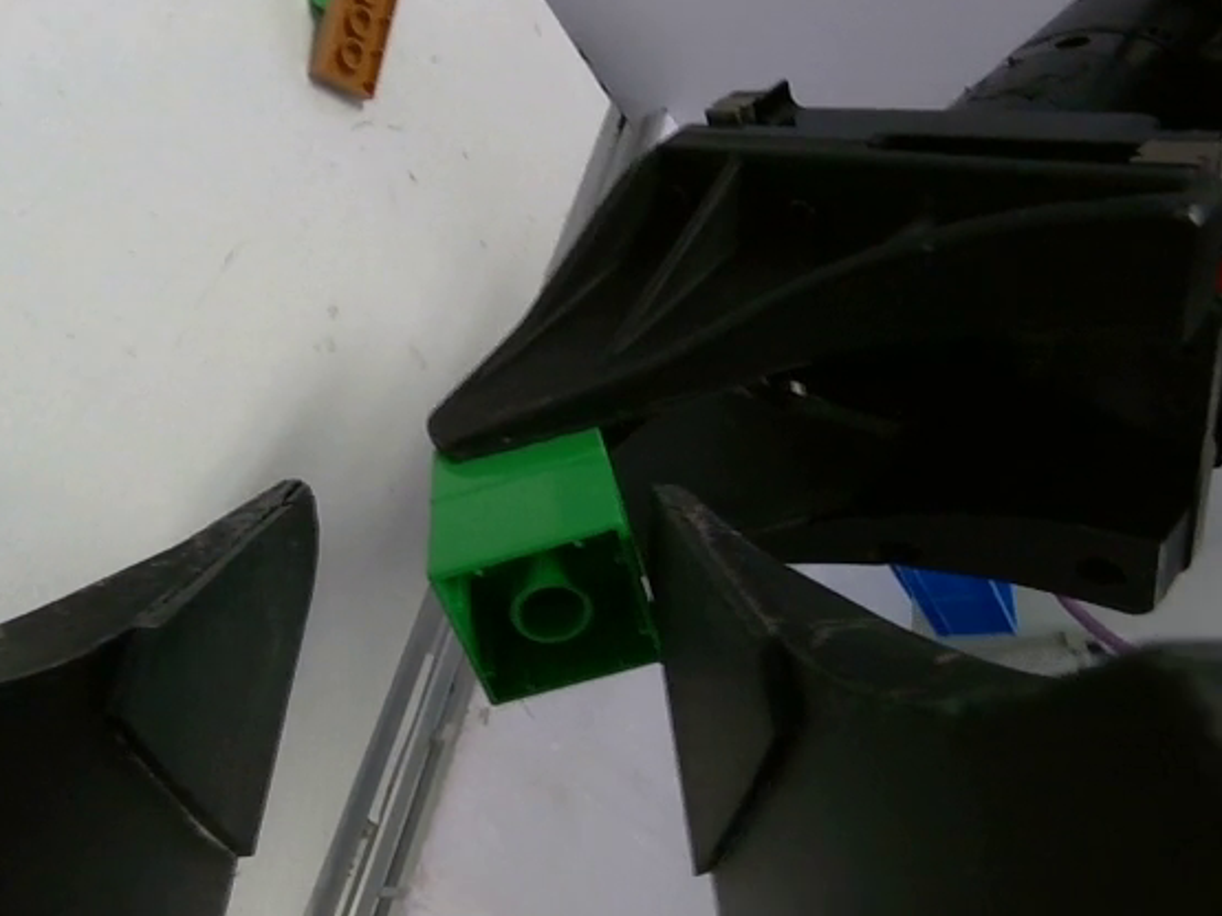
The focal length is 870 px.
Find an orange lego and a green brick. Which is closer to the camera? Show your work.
Orange lego: at (355, 25), depth ≈ 40.4 cm
Green brick: at (536, 569), depth ≈ 13.9 cm
Depths: 13.9 < 40.4
Answer: green brick
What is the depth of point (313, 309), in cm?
37.1
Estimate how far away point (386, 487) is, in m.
0.384
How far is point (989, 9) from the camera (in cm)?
57.8
